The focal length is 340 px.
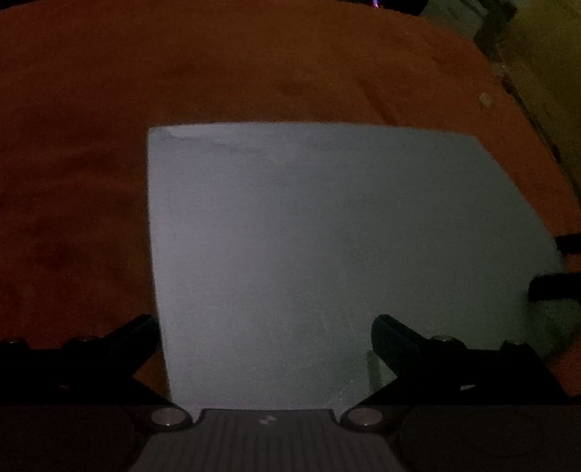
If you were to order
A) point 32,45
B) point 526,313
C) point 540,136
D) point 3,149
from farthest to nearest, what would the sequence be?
1. point 540,136
2. point 32,45
3. point 3,149
4. point 526,313

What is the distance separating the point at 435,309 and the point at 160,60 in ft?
1.776

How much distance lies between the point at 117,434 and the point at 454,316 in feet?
0.612

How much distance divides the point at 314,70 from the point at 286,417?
0.588 m

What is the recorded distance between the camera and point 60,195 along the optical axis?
12.57 inches

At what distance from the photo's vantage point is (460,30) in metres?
0.934

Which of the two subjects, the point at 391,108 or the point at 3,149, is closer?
the point at 3,149

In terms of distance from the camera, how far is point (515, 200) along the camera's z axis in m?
0.267

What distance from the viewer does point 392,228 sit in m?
0.205

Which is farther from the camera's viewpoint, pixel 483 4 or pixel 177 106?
pixel 483 4

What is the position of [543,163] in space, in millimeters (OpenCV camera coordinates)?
(638, -176, 636)

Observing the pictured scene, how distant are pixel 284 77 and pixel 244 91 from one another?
0.279ft

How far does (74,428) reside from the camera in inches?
1.79

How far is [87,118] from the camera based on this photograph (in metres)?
0.381

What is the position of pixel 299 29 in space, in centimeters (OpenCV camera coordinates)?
(2.6, -44.8, 62.1)

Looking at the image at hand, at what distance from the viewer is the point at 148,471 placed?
40 millimetres

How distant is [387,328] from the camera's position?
116mm

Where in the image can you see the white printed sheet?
[315, 242]
